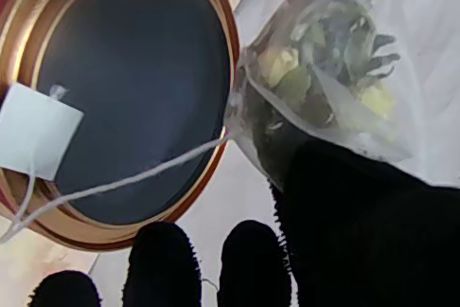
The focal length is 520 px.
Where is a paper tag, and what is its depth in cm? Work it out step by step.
Location: (38, 121)
Edges: (14, 171), (47, 96)
Apparent span = √((47 − 14)² + (171 − 96)²) = 82 px
Real span ≈ 2.1 cm
Distance from the camera = focal length × real span / apparent span = 520 × 2.1 / 82 = 13.3 cm
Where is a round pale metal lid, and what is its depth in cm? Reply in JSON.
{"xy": [138, 47], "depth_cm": 15.3}
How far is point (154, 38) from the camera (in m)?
0.159
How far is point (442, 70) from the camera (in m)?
0.361
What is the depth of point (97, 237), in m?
0.161
